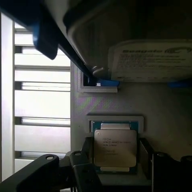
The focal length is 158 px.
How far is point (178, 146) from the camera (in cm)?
16.5
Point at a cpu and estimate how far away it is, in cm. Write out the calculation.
Position in the image: (115, 147)
Endpoints: (114, 121), (114, 172)
Size in the image = 172 - 121 = 51 px
Real size: about 5.0 cm
Depth = focal length * real size / size in the image = 158 * 5.0 / 51 = 15.5 cm
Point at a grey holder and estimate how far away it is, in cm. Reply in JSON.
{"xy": [115, 118], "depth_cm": 15.7}
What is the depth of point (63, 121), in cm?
17.5
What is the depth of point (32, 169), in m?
0.083
